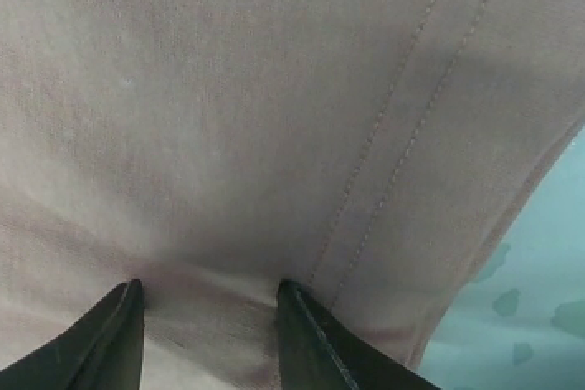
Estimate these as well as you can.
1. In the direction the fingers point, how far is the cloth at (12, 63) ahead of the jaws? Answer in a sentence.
Looking down the gripper's axis, the fingertips are behind the cloth at (12, 63) by 0.018 meters.
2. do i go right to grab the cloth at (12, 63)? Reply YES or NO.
NO
